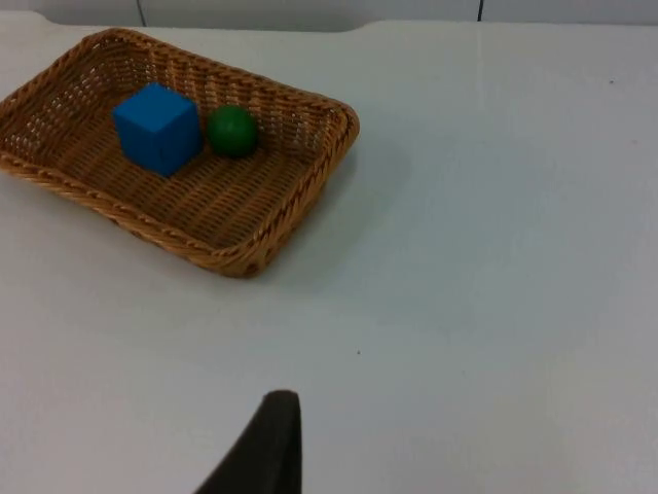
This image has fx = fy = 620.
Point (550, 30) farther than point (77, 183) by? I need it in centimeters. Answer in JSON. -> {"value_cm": 23.7}
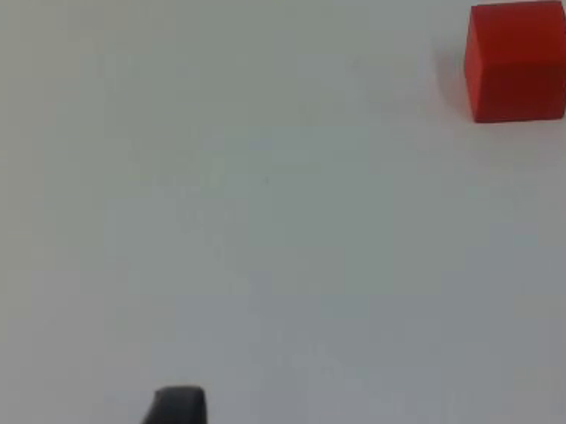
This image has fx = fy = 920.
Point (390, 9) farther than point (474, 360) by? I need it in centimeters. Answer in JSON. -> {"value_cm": 16.5}
